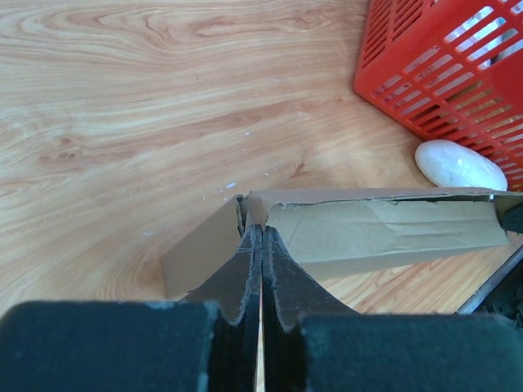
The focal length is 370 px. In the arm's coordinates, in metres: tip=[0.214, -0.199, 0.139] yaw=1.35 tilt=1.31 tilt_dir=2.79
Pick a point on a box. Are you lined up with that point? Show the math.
Box: pixel (352, 230)
Where the gripper would land if lowered straight down: (207, 261)
Error right in the picture ≈ 0.053 m
Error up in the picture ≈ 0.011 m
Picture right, in the arm's axes = (cos(yaw), sin(yaw)) = (cos(1.35), sin(1.35)) = (0.219, 0.976)
Picture up, in the arm's axes = (-sin(yaw), cos(yaw)) = (-0.976, 0.219)
Move = error right * picture right + error up * picture up = 0.053 * (0.219, 0.976) + 0.011 * (-0.976, 0.219) = (0.001, 0.054) m
New position = tip + move = (0.214, -0.199) + (0.001, 0.054) = (0.215, -0.145) m
Distance to move = sqrt(0.001^2 + 0.054^2) = 0.054 m
Lined up (within 0.02 m)? 0.054 >= 0.02, so no
